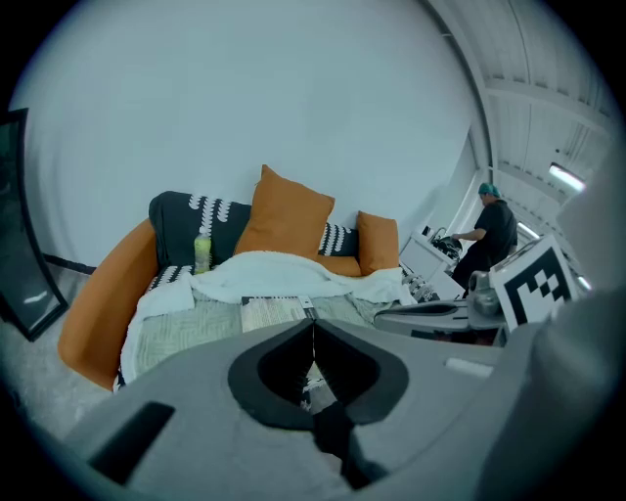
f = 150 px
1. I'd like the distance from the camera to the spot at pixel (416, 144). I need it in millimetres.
Approximately 812 millimetres.
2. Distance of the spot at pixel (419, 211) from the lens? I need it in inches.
Approximately 49 inches.
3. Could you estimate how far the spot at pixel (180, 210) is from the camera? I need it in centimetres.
Approximately 48 centimetres.
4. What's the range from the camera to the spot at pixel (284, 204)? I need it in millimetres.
Approximately 544 millimetres.
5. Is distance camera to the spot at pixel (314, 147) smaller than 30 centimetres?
No.
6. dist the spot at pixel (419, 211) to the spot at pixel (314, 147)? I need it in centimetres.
Approximately 120 centimetres.
